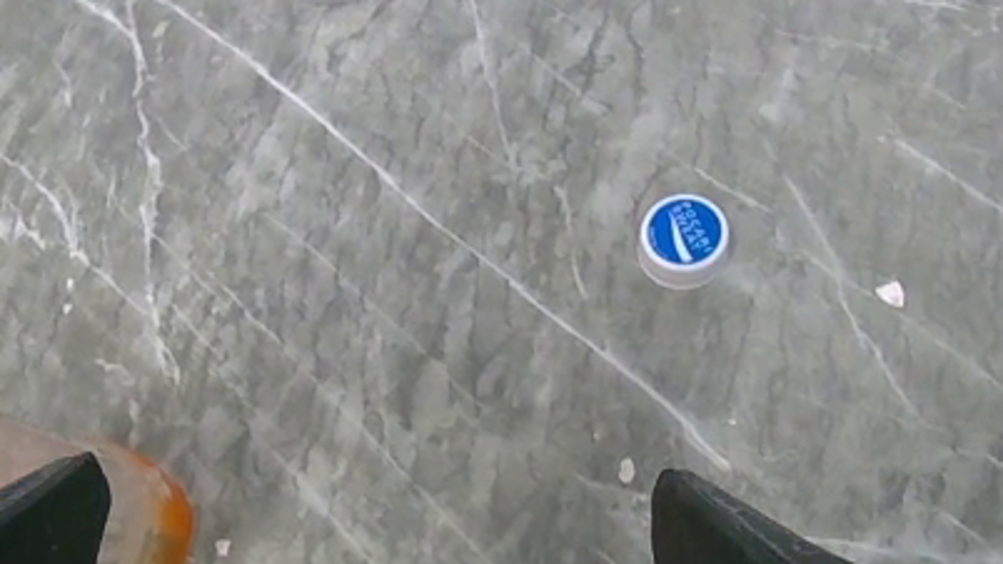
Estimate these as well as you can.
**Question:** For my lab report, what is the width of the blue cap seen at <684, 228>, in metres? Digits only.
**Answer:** 0.028

